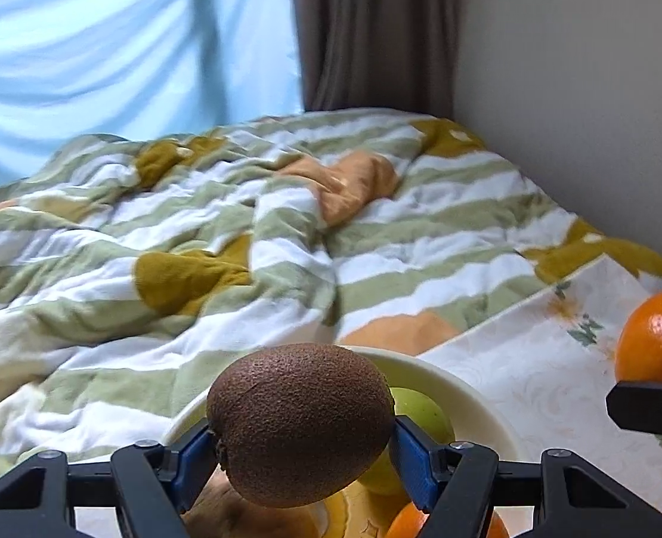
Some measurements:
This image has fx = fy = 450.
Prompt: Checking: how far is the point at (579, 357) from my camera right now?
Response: 27.6 centimeters

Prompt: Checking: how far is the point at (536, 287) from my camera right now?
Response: 50.4 centimeters

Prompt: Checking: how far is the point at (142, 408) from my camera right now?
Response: 43.3 centimeters

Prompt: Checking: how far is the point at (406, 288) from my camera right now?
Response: 58.6 centimeters

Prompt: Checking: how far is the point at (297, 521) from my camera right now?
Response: 14.5 centimeters

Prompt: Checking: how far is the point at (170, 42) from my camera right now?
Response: 108.5 centimeters

